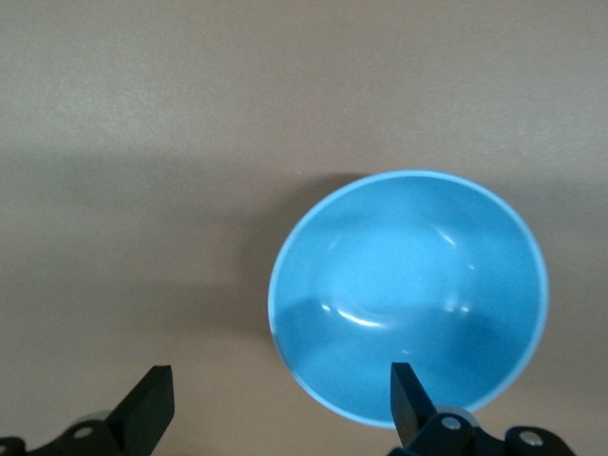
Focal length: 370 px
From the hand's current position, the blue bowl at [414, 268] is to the right.
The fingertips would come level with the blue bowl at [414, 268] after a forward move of 6 cm.
